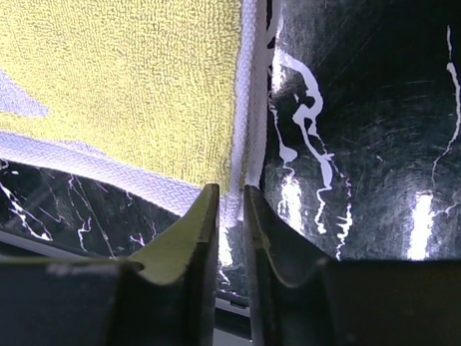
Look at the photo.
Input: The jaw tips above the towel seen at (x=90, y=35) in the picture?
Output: no
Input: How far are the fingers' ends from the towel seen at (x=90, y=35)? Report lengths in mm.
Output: 80 mm
